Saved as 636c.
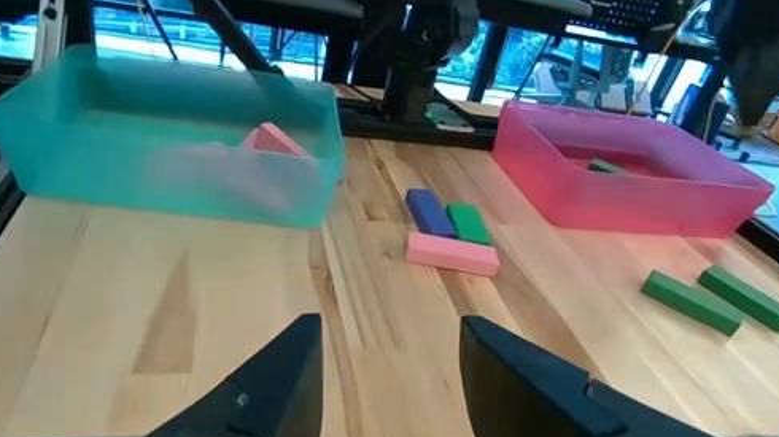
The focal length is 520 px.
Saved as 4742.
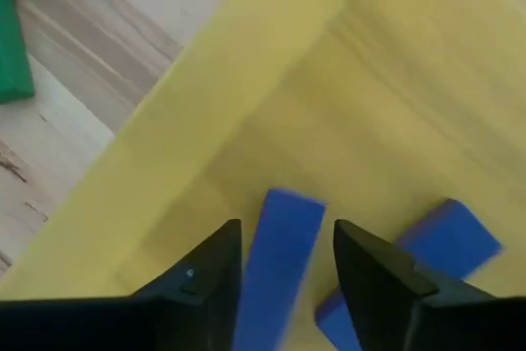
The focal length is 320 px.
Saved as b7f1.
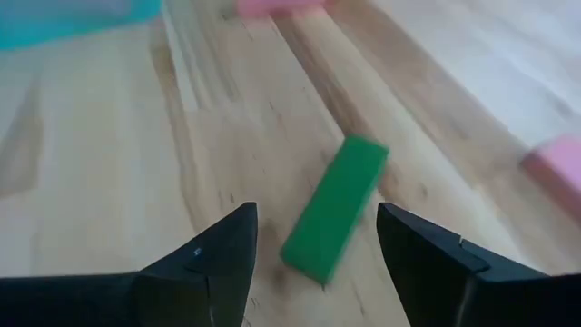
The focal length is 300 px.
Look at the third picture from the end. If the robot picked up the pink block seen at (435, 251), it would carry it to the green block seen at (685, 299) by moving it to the right in the frame.
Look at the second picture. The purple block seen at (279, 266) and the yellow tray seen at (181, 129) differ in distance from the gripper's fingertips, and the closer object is the purple block.
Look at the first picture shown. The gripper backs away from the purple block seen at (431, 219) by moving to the left.
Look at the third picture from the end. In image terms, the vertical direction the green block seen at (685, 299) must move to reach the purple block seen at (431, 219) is up.
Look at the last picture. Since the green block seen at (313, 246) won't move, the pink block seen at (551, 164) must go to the left in the image to meet it.
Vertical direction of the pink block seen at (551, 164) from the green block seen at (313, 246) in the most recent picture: up
